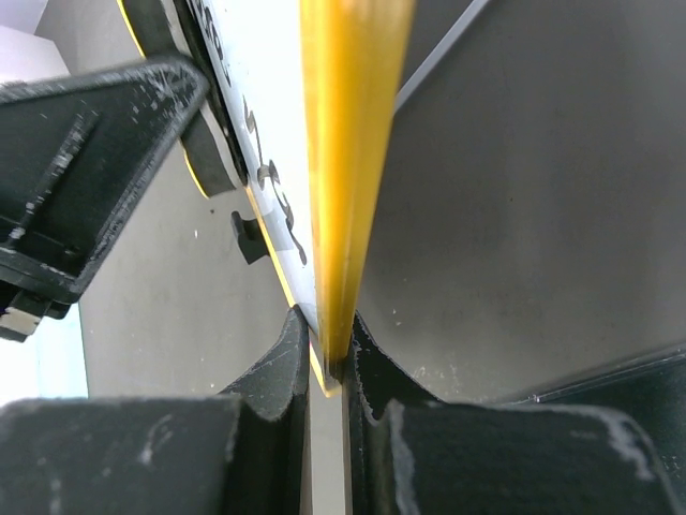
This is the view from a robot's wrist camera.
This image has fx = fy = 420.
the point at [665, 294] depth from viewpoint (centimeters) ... 11.6
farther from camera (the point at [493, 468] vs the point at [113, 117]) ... point at [113, 117]
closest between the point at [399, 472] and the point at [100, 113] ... point at [399, 472]
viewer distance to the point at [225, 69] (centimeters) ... 12.7
